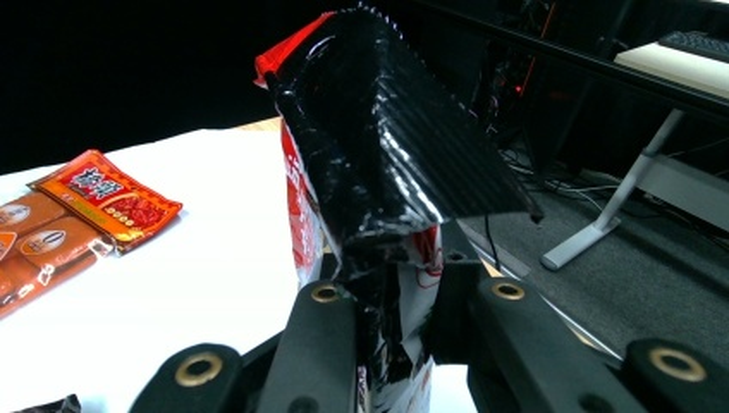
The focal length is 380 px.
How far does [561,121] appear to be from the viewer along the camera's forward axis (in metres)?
1.531

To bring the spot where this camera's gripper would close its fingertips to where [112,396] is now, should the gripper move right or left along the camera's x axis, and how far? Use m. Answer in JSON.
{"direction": "left", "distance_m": 0.208}

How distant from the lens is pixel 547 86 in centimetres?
172.4

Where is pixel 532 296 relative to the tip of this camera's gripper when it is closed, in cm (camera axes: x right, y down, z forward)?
(2.3, 1.1, -4.2)

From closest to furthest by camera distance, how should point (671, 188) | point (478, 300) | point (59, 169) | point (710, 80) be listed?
point (478, 300)
point (59, 169)
point (710, 80)
point (671, 188)

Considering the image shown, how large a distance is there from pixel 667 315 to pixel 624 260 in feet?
0.819

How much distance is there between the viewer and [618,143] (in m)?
1.719

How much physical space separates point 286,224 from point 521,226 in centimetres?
131.8

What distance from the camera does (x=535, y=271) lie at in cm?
136.3

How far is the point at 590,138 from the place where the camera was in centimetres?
177.0

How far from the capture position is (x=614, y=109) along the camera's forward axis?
165.2 centimetres

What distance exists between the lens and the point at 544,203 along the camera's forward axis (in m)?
1.683

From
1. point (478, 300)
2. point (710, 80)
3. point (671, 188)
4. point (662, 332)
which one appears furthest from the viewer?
point (671, 188)

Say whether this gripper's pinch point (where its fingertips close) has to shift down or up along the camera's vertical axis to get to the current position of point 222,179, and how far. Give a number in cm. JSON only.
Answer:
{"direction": "up", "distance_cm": 4.4}

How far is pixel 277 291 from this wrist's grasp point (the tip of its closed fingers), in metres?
0.302

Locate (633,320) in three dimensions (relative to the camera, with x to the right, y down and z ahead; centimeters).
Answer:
(89.6, 38.1, 123.2)

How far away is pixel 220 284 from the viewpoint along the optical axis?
1.265 feet

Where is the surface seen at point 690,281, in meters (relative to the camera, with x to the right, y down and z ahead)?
(1.233, 0.283, 1.401)

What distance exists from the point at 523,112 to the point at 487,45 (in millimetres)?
596

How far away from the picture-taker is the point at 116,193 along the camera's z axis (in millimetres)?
464

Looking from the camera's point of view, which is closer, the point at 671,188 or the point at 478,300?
the point at 478,300

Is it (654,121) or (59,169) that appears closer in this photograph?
(59,169)

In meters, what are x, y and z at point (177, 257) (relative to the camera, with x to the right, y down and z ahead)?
(-0.204, 0.056, 0.408)

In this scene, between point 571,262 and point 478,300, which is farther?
point 571,262

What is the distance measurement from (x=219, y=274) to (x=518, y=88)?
73.08 inches

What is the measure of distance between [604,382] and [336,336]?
3.9 cm

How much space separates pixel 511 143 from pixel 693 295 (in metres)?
1.037
